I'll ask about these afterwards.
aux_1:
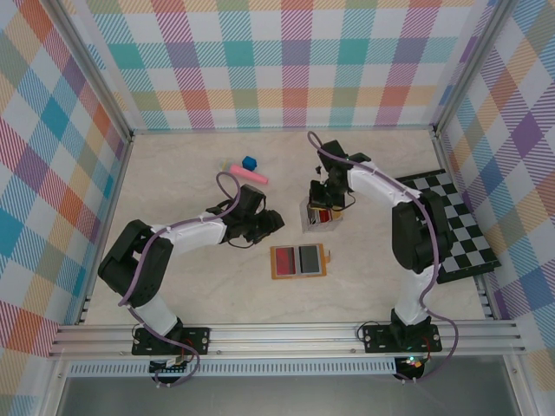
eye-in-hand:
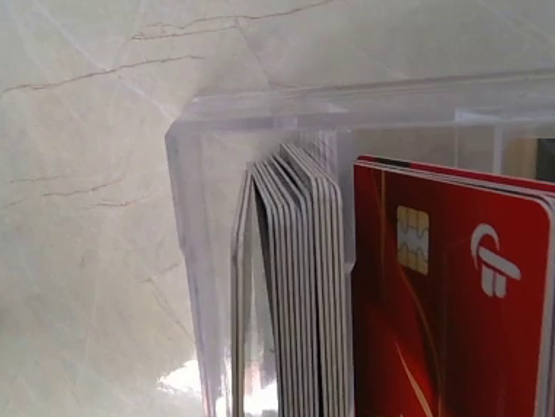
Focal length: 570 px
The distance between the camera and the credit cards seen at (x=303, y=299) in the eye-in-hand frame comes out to 105 mm.
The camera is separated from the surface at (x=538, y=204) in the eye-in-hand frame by 76 mm.
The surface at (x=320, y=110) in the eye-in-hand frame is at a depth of 141 mm.
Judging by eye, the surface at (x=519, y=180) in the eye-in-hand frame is 82 mm from the camera.
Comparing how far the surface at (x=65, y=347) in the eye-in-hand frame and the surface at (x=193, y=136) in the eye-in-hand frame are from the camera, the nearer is the surface at (x=193, y=136) in the eye-in-hand frame.
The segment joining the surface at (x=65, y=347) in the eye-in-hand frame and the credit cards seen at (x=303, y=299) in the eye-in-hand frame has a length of 114 mm.
